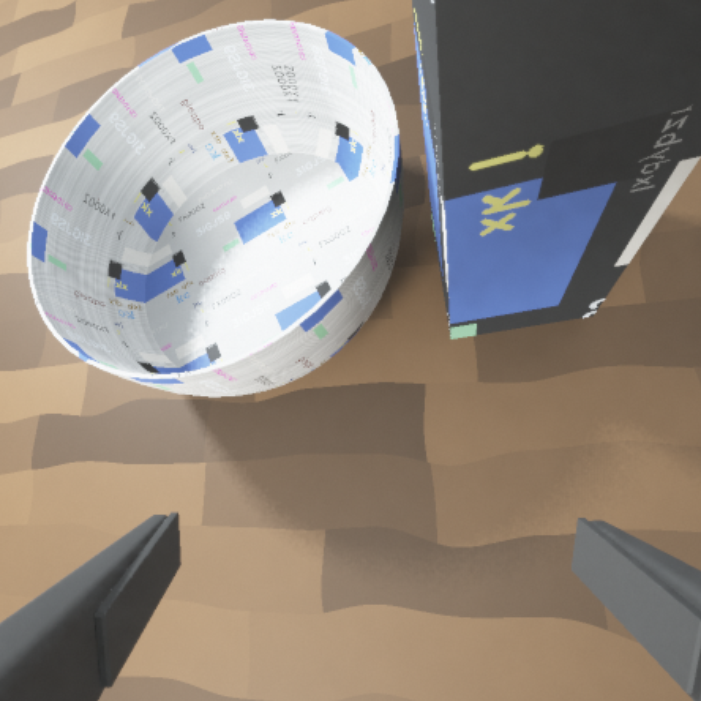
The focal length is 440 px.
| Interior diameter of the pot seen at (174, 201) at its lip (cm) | 15.0 centimetres |
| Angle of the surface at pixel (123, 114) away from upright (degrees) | 2° |
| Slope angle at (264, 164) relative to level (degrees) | 1° |
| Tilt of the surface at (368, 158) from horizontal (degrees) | 70° |
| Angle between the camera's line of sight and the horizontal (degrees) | 65° |
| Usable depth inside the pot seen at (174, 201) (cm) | 5.6 centimetres |
